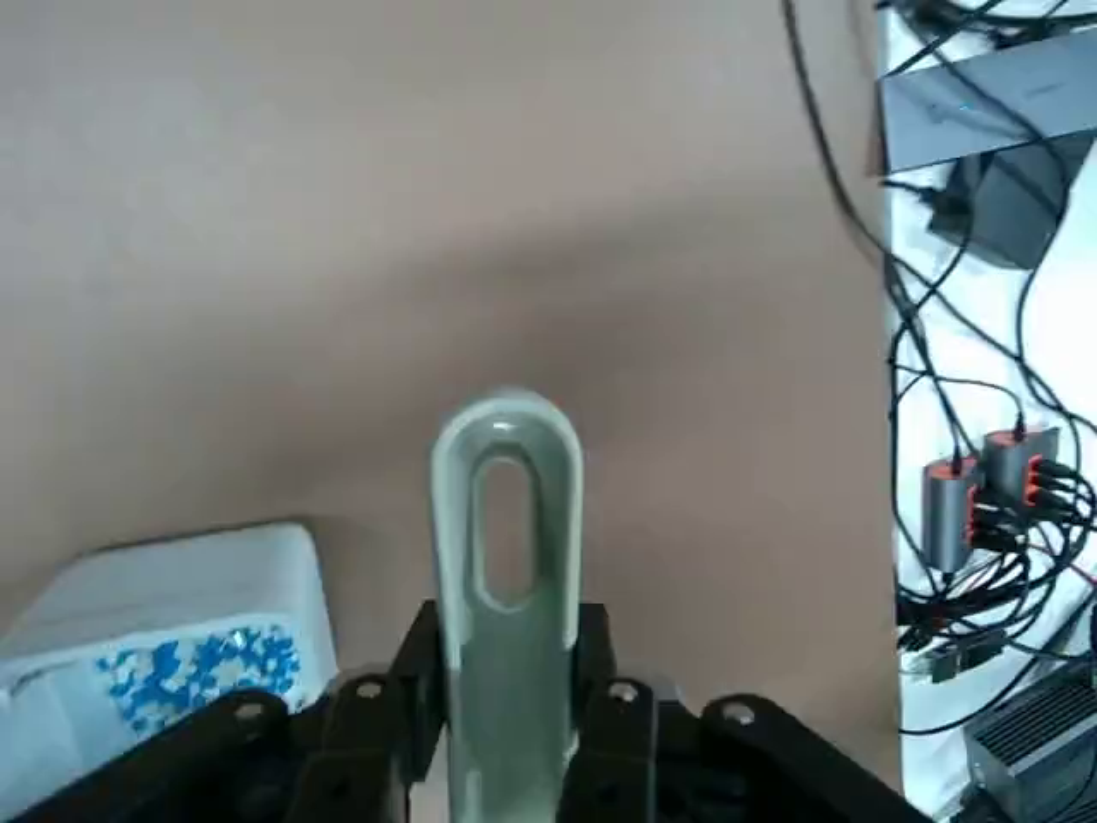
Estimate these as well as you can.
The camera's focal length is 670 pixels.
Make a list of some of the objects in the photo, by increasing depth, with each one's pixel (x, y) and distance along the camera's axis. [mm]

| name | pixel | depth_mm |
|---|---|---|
| white plastic container | [124, 643] | 296 |
| black electronic device | [929, 115] | 452 |
| black power adapter | [1007, 204] | 487 |
| black electronic device | [948, 487] | 560 |
| black electronic device | [1010, 458] | 569 |
| black electronic device | [1034, 755] | 658 |

